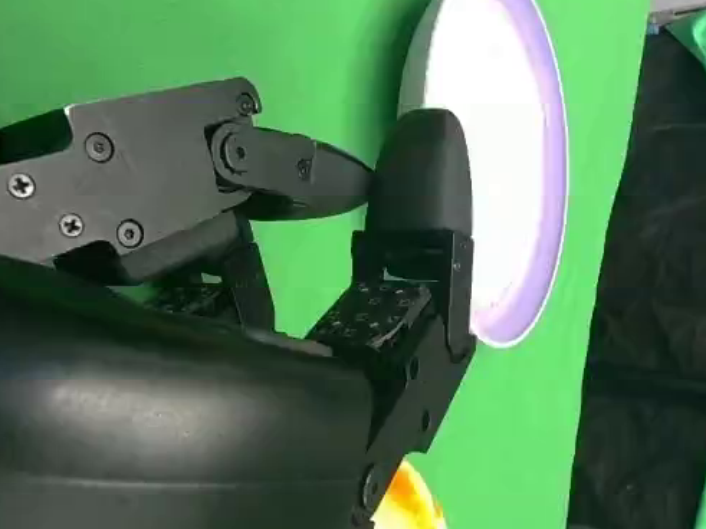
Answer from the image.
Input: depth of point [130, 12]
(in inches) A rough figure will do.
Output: 7 in
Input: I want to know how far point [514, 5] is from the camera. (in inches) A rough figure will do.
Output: 12 in
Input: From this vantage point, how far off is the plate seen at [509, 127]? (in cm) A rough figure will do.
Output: 32 cm
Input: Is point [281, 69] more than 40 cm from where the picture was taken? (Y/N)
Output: N
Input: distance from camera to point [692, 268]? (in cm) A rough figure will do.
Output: 78 cm
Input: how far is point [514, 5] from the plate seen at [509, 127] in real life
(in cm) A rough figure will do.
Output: 7 cm
